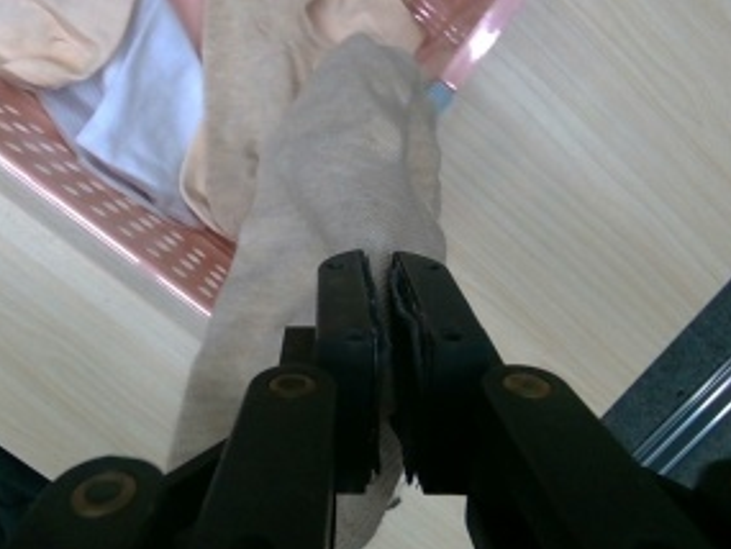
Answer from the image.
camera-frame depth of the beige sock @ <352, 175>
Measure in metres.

0.150 metres.

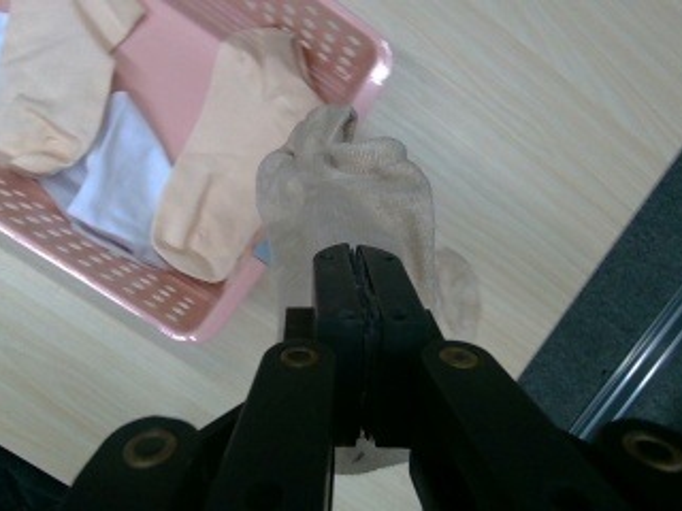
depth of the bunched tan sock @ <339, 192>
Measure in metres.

0.177 metres.

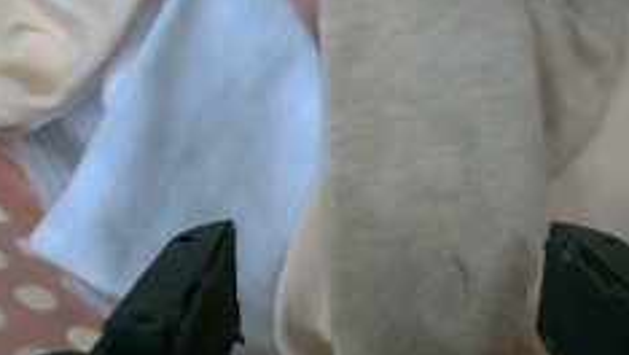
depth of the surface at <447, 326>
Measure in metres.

0.118 metres.

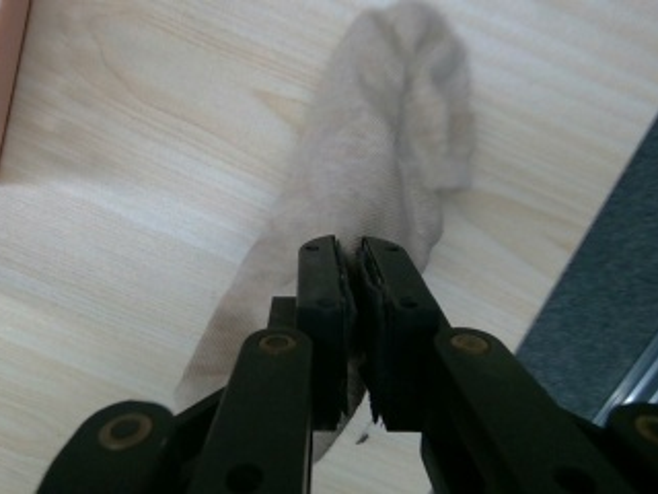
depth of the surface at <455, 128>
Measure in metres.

0.175 metres.

